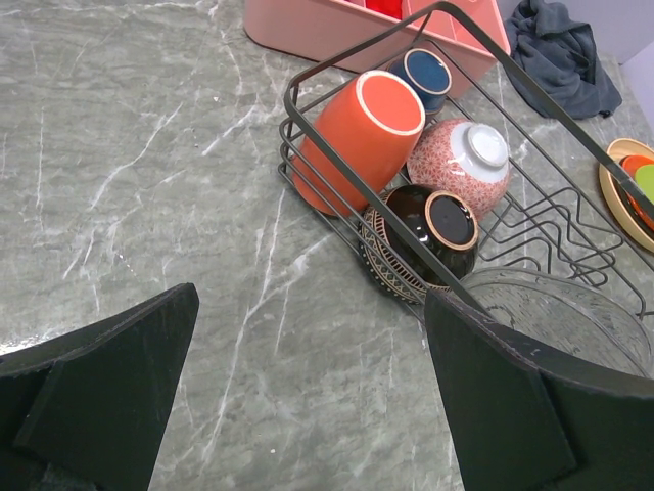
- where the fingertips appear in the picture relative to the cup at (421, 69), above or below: Below
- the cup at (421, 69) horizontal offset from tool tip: Right: 3.4 inches
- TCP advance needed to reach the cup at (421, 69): 10.5 inches
